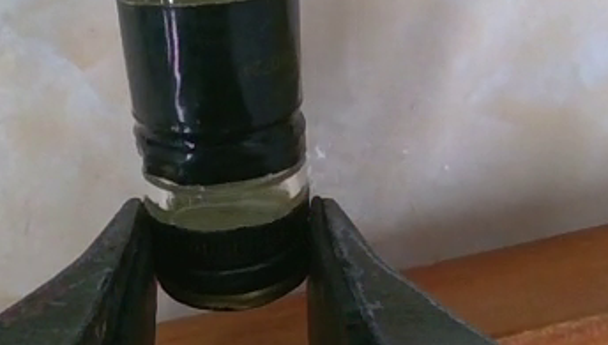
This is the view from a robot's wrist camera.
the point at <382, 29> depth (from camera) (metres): 0.18
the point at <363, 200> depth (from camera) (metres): 0.18
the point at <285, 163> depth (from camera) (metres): 0.13
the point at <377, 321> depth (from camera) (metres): 0.09
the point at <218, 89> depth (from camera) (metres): 0.12
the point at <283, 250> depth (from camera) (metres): 0.13
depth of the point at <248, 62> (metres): 0.12
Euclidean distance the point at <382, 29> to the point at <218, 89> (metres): 0.07
